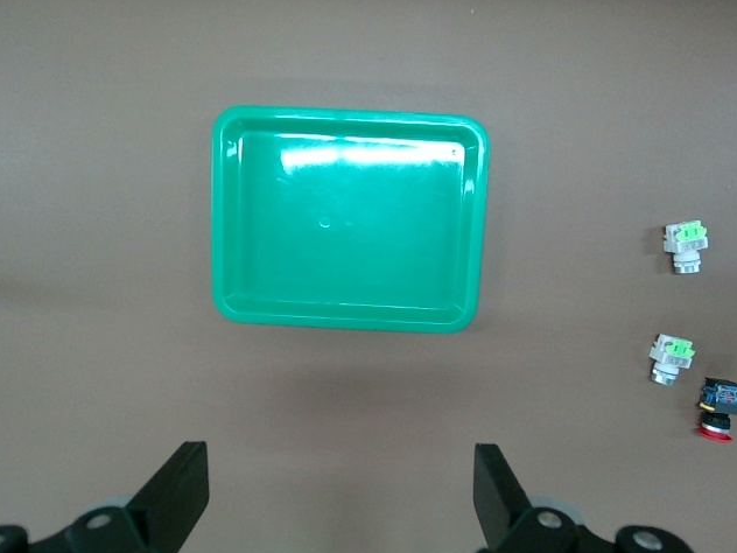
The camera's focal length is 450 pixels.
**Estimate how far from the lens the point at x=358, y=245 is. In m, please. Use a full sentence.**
The range from the camera to the point at x=358, y=245 is 0.584 metres.

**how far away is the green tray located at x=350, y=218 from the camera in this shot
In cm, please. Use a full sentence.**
Seen from the camera, the green tray located at x=350, y=218 lies at a depth of 57.9 centimetres.

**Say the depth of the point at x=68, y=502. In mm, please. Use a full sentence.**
The distance between the lens and the point at x=68, y=502 is 653 millimetres.

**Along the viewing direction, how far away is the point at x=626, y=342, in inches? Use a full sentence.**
The z-distance from the camera to the point at x=626, y=342 is 23.5 inches.

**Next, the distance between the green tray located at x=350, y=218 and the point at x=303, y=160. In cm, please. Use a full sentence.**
The green tray located at x=350, y=218 and the point at x=303, y=160 are 9.3 centimetres apart.

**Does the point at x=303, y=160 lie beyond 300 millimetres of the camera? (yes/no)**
yes

